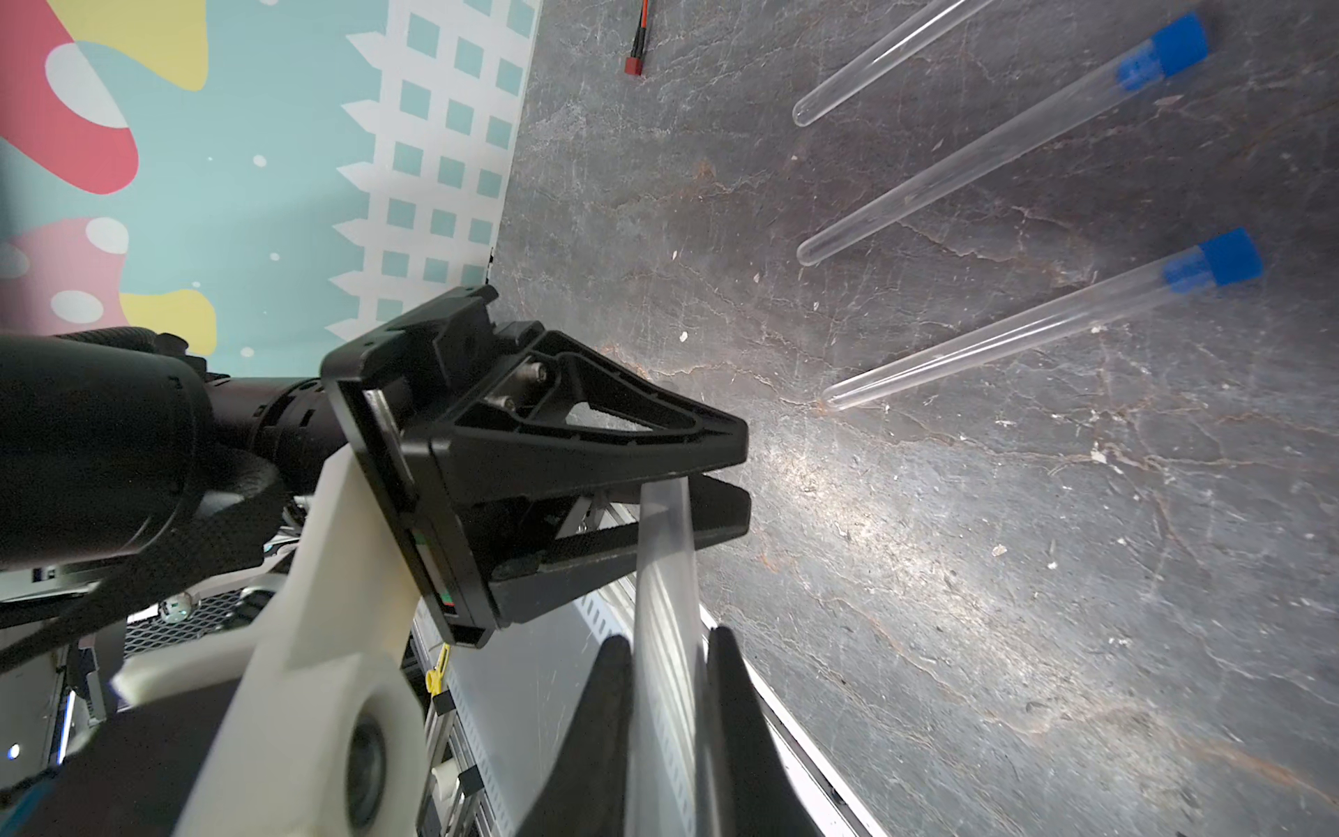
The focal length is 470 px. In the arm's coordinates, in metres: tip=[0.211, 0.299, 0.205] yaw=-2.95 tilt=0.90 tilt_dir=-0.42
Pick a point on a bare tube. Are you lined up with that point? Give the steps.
Bare tube: pixel (839, 91)
Going straight down, the gripper lands at: (946, 518)
Error right in the image ≈ -0.052 m
Error up in the image ≈ 0.218 m
Image right, in the arm's axes = (cos(yaw), sin(yaw)) = (cos(-2.95), sin(-2.95)) = (-0.982, -0.190)
Image up, in the arm's axes = (-sin(yaw), cos(yaw)) = (0.190, -0.982)
Move = error right · image right + error up · image up = -0.052 · (-0.982, -0.190) + 0.218 · (0.190, -0.982) = (0.092, -0.204) m
New position = tip + move = (0.211, 0.299) + (0.092, -0.204) = (0.303, 0.095) m
Distance to move = √(0.092² + (-0.204)²) = 0.224 m
Lined up (within 0.02 m)? 0.224 ≥ 0.02, so no
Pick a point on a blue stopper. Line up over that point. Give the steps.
Blue stopper: pixel (1178, 42)
Going straight down, the gripper lands at: (946, 518)
Error right in the image ≈ 0.077 m
Error up in the image ≈ 0.172 m
Image right, in the arm's axes = (cos(yaw), sin(yaw)) = (cos(-2.95), sin(-2.95)) = (-0.982, -0.190)
Image up, in the arm's axes = (-sin(yaw), cos(yaw)) = (0.190, -0.982)
Move = error right · image right + error up · image up = 0.077 · (-0.982, -0.190) + 0.172 · (0.190, -0.982) = (-0.043, -0.184) m
New position = tip + move = (0.211, 0.299) + (-0.043, -0.184) = (0.168, 0.115) m
Distance to move = √((-0.043)² + (-0.184)²) = 0.189 m
Lined up before moving (within 0.02 m)? 0.189 ≥ 0.02, so no
